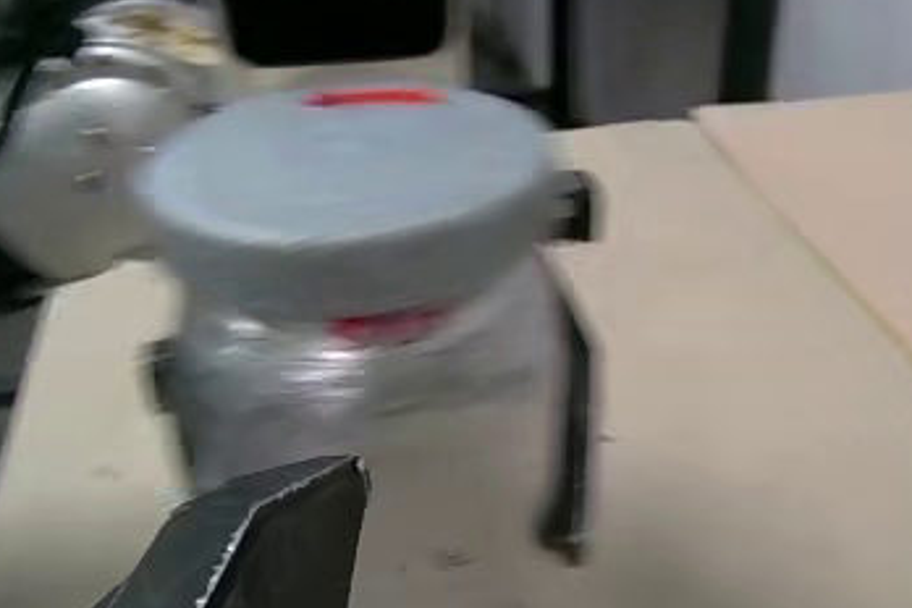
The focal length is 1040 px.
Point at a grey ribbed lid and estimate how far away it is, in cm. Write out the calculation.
Pixel: (349, 200)
Endpoints: (150, 219), (552, 183)
Size in the image = √((552 − 150)² + (219 − 183)²) = 404 px
Actual size ≈ 5.0 cm
Distance from the camera = focal length × actual size / size in the image = 1040 × 5.0 / 404 = 12.9 cm
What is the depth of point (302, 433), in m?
0.13
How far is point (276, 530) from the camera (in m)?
0.08
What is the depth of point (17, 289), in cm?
28.2
